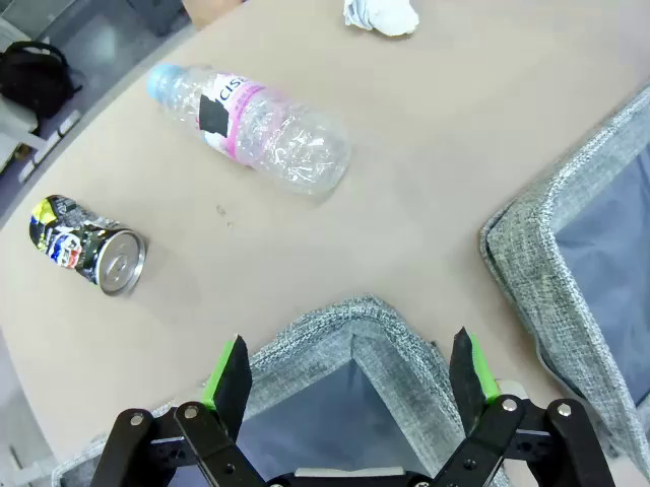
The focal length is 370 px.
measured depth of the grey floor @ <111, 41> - 141.3 cm
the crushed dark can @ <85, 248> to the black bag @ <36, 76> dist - 168.3 cm
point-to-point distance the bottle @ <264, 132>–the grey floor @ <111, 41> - 187.0 cm
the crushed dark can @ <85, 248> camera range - 23.1 cm
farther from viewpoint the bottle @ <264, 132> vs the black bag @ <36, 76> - the black bag
